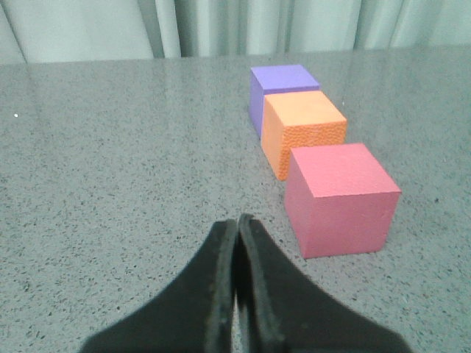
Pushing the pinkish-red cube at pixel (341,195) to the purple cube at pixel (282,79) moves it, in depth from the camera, farther
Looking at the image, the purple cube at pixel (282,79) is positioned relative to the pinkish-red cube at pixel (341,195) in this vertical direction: up.
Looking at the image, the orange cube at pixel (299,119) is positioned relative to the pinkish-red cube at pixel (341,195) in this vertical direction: up.
